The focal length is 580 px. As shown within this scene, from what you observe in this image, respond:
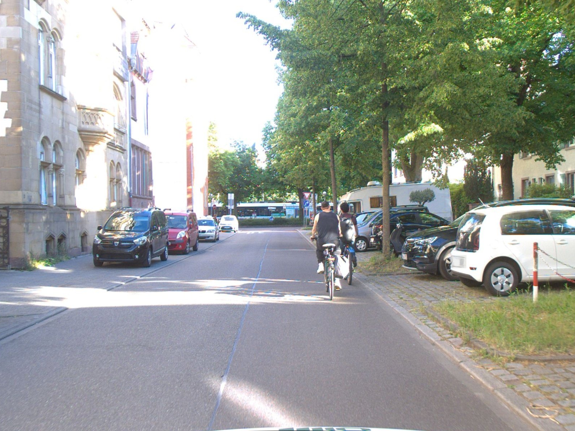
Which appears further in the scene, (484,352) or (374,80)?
(374,80)

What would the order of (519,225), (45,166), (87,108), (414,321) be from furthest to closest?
(87,108) > (45,166) > (519,225) > (414,321)

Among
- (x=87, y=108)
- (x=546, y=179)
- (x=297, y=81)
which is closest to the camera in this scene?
(x=297, y=81)

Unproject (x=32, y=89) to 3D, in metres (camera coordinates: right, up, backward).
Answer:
(-7.71, 3.64, -17.62)

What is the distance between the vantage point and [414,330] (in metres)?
7.76

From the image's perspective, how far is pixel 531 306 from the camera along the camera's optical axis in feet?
26.3

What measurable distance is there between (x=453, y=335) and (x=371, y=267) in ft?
28.3

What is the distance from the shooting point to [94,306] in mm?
10131

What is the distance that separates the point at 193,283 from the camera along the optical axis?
42.7 feet

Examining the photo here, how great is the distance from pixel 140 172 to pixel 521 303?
2724cm

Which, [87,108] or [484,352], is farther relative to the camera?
[87,108]

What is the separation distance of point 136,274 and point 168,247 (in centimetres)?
514

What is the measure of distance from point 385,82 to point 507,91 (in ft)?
24.5

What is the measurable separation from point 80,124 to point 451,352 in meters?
18.6

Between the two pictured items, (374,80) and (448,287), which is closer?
(448,287)

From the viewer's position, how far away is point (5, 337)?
25.3 ft

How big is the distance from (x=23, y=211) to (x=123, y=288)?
5.92 metres

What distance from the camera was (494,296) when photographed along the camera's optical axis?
9864 mm

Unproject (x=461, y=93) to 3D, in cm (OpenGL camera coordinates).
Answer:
(410, 273, -1358)

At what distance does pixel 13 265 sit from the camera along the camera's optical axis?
662 inches

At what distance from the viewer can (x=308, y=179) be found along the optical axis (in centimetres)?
4200

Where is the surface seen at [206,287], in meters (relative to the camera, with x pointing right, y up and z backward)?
(-1.75, -1.46, -12.46)

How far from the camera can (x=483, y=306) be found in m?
8.54
